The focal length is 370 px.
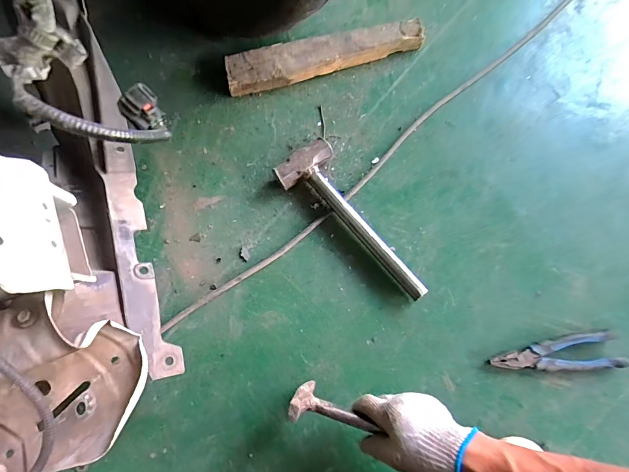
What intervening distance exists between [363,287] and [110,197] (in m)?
0.421

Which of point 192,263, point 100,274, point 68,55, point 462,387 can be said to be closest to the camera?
point 68,55

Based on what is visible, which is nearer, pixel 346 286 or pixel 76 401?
pixel 76 401

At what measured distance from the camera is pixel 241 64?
26.85 inches

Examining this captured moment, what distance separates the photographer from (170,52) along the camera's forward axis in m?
0.728

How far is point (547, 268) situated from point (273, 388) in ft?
1.575

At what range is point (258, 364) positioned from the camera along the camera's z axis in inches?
22.62

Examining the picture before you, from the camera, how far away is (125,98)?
0.228 metres

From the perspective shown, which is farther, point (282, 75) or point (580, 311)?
point (282, 75)

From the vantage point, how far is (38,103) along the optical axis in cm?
18.2

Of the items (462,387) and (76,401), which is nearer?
(76,401)

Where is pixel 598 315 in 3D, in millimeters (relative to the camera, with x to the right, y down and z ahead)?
(443, 125, 571)

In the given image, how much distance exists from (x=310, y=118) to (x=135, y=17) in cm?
40.7

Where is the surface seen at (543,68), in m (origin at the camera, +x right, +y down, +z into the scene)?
(0.421, -0.309, 0.674)

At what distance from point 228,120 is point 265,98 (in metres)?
0.084

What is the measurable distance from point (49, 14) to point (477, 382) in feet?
2.064

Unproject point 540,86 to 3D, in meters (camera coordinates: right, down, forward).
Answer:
(0.409, -0.270, 0.661)

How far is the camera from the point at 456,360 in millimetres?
571

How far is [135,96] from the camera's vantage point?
0.229 metres

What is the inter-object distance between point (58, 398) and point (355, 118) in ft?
1.945

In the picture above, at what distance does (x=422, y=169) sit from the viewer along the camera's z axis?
0.649 meters

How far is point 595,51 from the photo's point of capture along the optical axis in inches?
25.94

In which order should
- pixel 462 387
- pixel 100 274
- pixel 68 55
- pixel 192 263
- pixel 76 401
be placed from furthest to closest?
1. pixel 192 263
2. pixel 462 387
3. pixel 100 274
4. pixel 76 401
5. pixel 68 55
